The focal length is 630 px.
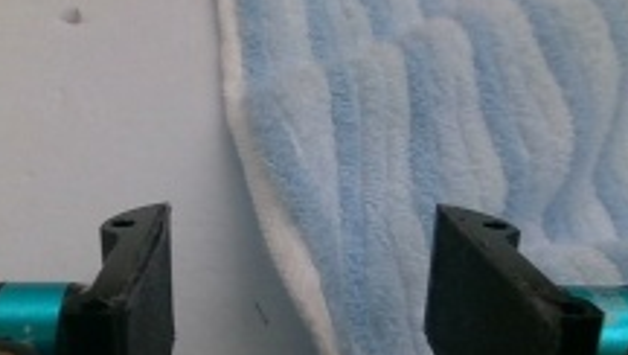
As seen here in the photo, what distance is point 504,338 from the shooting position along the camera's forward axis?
0.079m

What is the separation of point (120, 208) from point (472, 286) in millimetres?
80

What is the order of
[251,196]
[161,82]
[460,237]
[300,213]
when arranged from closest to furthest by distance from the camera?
[460,237] < [300,213] < [251,196] < [161,82]

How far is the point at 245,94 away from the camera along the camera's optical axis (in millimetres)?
162

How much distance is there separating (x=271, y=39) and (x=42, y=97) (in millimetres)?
65

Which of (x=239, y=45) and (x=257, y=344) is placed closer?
(x=257, y=344)

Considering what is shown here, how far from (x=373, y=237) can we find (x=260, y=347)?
0.100 ft

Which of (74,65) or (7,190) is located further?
(74,65)

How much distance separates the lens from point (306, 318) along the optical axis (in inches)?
4.61

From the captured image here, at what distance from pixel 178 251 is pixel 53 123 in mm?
47

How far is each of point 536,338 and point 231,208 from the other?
81 millimetres

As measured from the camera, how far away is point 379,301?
0.109 metres

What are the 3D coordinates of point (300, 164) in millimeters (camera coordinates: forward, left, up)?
(125, 3, 2)

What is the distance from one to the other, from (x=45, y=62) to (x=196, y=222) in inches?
2.50

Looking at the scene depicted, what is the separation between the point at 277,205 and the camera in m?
0.126

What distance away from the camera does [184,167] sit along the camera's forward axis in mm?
146

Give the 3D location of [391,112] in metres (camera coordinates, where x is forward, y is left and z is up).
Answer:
(0.142, -0.016, 0.014)

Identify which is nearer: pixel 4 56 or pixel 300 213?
pixel 300 213

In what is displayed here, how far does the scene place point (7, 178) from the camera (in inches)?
5.25

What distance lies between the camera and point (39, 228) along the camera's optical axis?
12.7 cm

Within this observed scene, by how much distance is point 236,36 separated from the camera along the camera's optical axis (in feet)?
0.587

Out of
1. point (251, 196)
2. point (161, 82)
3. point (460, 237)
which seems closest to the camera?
point (460, 237)

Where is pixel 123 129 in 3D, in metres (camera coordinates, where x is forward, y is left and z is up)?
(0.150, 0.046, 0.012)
